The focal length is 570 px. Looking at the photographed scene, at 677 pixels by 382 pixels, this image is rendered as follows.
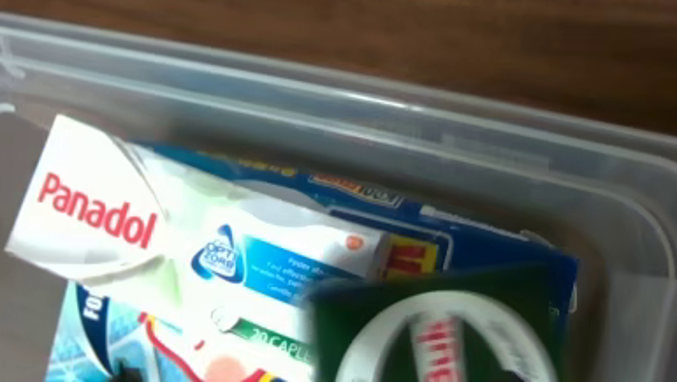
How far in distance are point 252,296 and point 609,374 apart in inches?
4.69

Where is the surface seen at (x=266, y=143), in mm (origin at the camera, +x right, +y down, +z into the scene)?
(-29, -19, 227)

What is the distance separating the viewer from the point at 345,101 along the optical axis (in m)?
0.130

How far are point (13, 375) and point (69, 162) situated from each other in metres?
0.124

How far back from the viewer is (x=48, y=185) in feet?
0.630

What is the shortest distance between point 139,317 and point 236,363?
4.3 centimetres

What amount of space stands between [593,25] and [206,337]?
17.1cm

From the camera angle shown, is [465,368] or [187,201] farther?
[187,201]

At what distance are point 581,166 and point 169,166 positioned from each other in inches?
4.70

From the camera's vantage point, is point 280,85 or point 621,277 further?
point 621,277

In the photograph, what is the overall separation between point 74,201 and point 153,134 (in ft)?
0.210

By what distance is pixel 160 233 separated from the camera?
178 mm

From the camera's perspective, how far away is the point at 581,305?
7.53 inches

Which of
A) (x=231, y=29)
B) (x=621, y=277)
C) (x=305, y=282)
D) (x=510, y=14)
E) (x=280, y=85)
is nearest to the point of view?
(x=280, y=85)

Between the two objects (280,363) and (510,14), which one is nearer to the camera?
(280,363)

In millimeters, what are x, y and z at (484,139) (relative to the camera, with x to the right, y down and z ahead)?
(31, -11, 125)

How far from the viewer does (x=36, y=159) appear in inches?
10.27

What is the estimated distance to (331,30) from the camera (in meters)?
0.229

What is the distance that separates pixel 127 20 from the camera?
256mm

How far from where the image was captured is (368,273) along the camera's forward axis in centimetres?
16.7

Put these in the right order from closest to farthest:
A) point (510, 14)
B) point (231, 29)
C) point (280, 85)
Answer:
point (280, 85) < point (510, 14) < point (231, 29)

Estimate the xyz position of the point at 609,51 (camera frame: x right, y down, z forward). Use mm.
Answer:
(93, -48, 200)

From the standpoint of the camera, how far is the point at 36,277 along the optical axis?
253 millimetres
